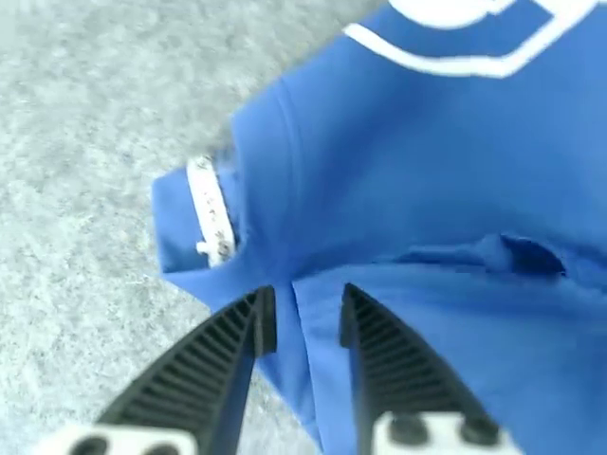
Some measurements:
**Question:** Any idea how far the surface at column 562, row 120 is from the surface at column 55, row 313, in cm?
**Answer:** I get 22.9cm.

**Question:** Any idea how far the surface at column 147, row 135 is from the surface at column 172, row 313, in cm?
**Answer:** I get 7.9cm.

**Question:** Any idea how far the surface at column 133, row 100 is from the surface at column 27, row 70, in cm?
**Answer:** I get 6.3cm.

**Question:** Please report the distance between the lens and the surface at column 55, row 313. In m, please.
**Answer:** Close to 0.206m.

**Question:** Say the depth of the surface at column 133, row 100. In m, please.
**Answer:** That's 0.189m.

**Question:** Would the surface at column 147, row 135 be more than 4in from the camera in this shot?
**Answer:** Yep.

